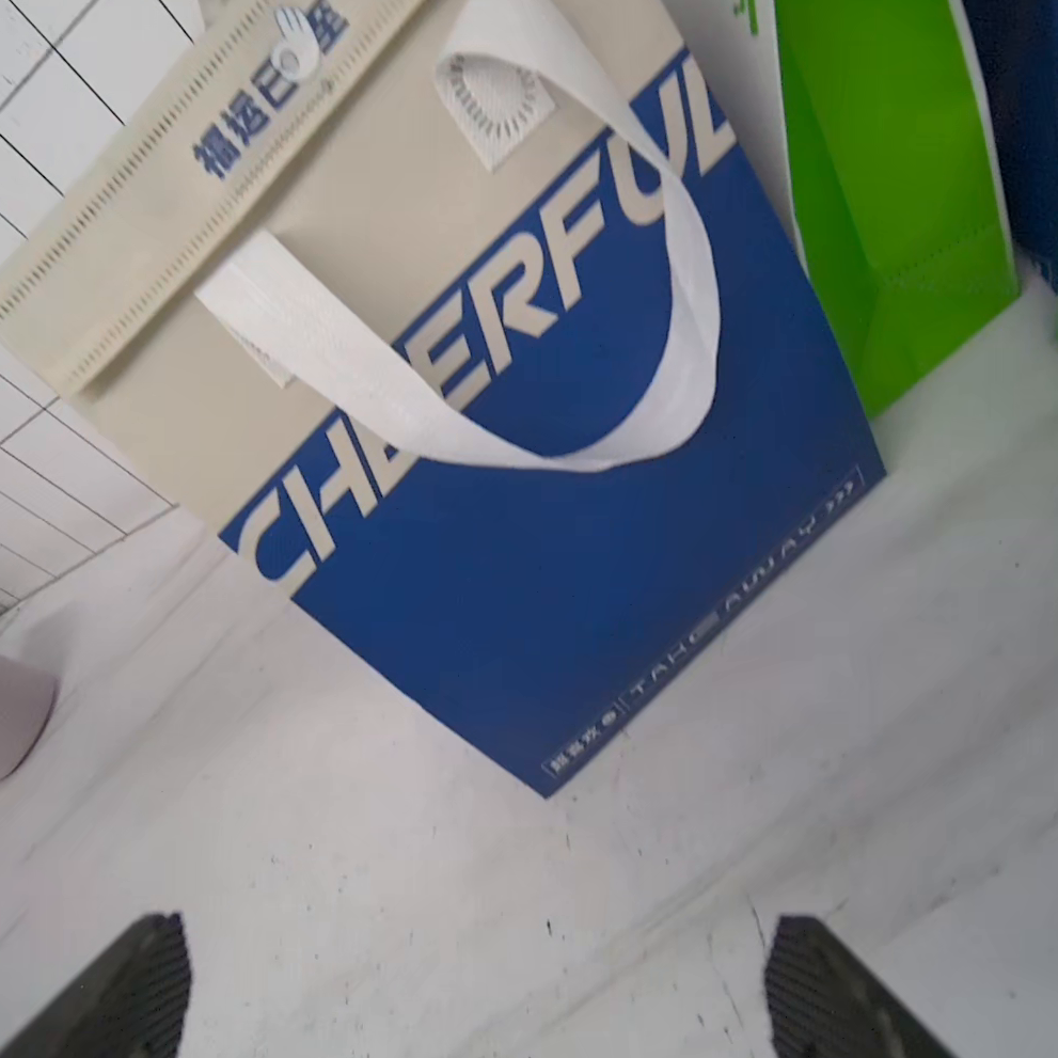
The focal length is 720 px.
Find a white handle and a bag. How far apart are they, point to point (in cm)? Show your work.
White handle: pixel (262, 293), depth ~ 19.6 cm
Bag: pixel (432, 159), depth ~ 20.1 cm
Gap in the image plane ~ 5.9 cm
Depth gap = 20.1 - 19.6 = 0.5 cm
Total distance = sqrt(gap in the image plane**2 + depth gap**2) = sqrt(5.9**2 + 0.5**2) = 5.9 cm
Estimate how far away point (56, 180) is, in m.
0.53
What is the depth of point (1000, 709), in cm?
24.2
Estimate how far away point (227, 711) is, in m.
0.50
